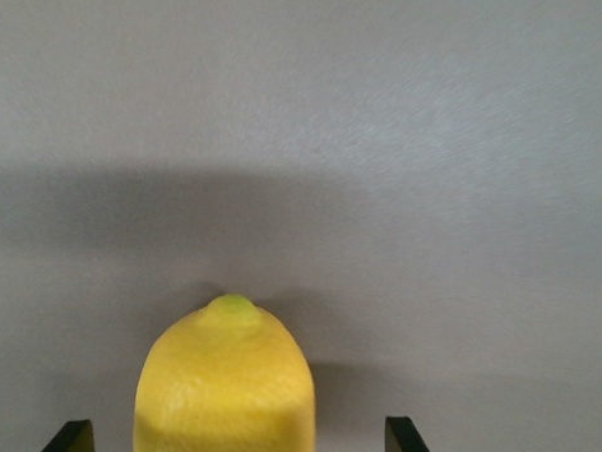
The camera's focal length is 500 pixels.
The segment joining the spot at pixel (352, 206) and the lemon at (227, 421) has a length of nine centimetres.
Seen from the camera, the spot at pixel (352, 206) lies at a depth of eighteen centimetres.
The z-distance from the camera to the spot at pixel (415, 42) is seventeen centimetres.
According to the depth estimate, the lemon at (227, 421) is thirteen centimetres from the camera.
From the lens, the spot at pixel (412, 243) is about eighteen centimetres away.
